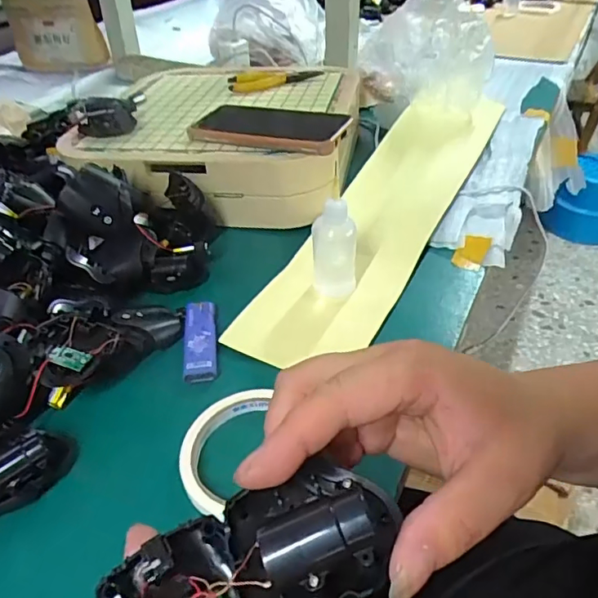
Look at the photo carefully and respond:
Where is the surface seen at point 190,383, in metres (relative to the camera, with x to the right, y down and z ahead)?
(-0.078, 0.061, 0.384)

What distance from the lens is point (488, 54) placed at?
65.2 cm

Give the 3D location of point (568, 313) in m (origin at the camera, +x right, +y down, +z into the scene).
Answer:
(0.765, 0.041, 1.506)

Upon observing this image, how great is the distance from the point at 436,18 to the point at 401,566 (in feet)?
2.129

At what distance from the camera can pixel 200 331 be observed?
1.362ft

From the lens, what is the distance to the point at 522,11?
1.193 meters

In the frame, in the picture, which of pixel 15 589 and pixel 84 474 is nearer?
pixel 15 589

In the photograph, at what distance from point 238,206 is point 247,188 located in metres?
0.022

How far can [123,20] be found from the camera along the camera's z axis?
0.963 m

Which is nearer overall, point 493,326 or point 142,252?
point 142,252

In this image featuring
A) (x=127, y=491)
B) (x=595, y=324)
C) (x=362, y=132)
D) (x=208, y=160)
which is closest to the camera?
(x=127, y=491)

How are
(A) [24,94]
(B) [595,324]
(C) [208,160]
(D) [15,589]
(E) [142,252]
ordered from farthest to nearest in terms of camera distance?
(B) [595,324] > (A) [24,94] > (C) [208,160] > (E) [142,252] > (D) [15,589]

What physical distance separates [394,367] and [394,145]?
450 millimetres

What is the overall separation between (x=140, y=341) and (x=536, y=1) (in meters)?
1.289

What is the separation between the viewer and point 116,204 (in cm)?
44.5

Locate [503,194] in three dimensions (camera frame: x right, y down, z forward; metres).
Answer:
(0.224, -0.114, 0.579)

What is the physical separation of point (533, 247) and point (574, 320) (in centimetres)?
35.4

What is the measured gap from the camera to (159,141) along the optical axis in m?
0.546

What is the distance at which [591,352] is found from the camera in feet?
4.580

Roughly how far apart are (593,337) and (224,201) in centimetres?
127.2

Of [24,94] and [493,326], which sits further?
[493,326]

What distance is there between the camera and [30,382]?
349 mm

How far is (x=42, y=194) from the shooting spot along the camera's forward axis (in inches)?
18.26
